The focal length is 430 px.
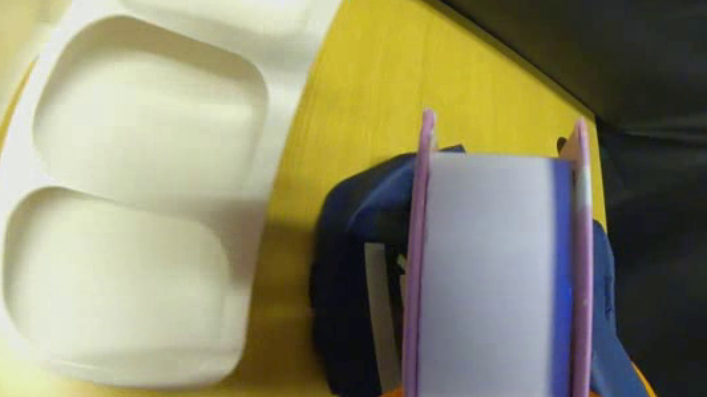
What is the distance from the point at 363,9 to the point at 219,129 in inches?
12.87

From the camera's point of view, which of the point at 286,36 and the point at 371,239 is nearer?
the point at 286,36

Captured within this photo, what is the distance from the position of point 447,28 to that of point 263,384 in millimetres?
482

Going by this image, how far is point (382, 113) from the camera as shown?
415 mm

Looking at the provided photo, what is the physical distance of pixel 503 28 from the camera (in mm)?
472

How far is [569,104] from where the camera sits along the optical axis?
0.652 metres

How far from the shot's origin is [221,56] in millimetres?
165

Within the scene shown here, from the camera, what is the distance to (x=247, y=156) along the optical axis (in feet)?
0.561

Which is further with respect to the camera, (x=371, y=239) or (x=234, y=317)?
(x=371, y=239)

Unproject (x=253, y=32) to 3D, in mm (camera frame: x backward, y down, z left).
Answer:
(-169, -79, 48)

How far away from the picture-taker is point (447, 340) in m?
0.083

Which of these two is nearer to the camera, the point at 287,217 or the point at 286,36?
the point at 286,36

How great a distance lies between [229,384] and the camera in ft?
0.936

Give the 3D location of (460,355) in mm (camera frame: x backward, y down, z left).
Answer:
(-81, 37, -20)

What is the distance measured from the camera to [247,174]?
0.170 meters

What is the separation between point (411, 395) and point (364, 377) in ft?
0.851

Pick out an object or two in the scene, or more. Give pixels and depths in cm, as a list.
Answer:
- thick pink-covered book (493,360): 7.9 cm
- white plastic bookshelf (140,148): 15.0 cm

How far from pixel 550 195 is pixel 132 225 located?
0.469ft
